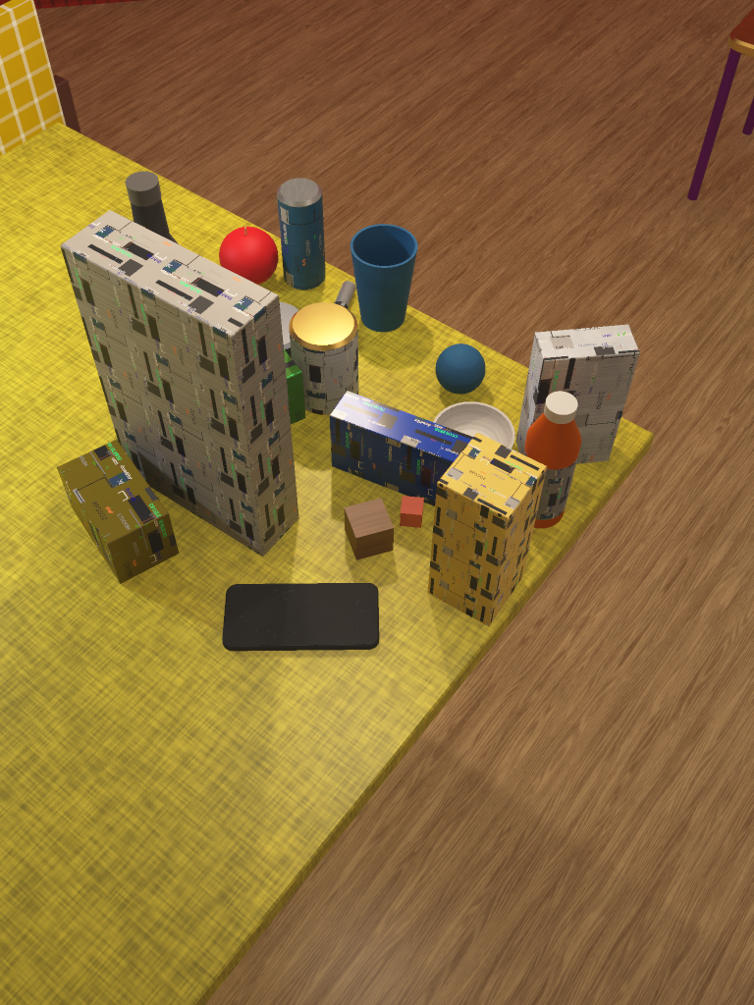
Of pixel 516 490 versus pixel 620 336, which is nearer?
pixel 516 490

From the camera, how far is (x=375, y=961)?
5.457 feet

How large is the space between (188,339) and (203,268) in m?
0.061

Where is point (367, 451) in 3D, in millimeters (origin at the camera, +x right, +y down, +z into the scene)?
(-10, -53, 1083)

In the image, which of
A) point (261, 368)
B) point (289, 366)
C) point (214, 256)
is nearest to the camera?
point (261, 368)

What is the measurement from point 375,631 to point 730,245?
83.93 inches

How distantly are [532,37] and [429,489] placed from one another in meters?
2.761

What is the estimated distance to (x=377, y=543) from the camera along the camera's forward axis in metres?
1.047

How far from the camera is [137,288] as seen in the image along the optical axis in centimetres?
84.9

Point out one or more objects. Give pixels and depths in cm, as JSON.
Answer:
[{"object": "ball", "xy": [460, 368], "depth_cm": 115.5}, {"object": "can", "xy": [301, 233], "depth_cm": 122.9}]

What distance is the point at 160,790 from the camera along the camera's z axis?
91.1cm

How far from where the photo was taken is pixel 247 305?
83.5 centimetres

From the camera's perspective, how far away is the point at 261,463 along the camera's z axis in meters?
0.960

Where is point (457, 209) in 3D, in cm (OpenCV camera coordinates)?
(21.8, -79.8, 282.3)

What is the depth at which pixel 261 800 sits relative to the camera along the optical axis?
90.7 centimetres

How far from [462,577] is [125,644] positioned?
0.331 meters

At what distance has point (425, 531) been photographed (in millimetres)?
1082

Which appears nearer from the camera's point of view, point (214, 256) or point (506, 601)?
point (506, 601)
